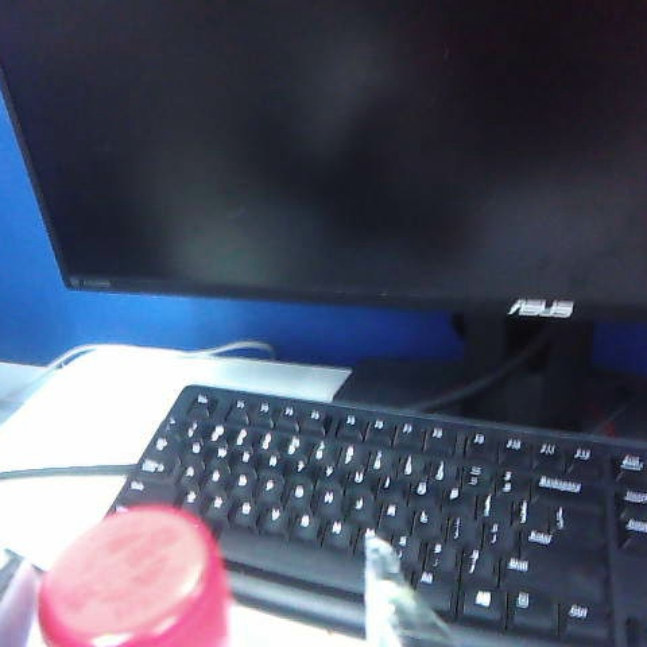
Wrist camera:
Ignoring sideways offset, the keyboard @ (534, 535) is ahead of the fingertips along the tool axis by 0.168 meters.
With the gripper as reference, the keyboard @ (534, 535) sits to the right.
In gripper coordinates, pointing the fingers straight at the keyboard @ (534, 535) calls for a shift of 0.159 meters right and 0.196 meters down.
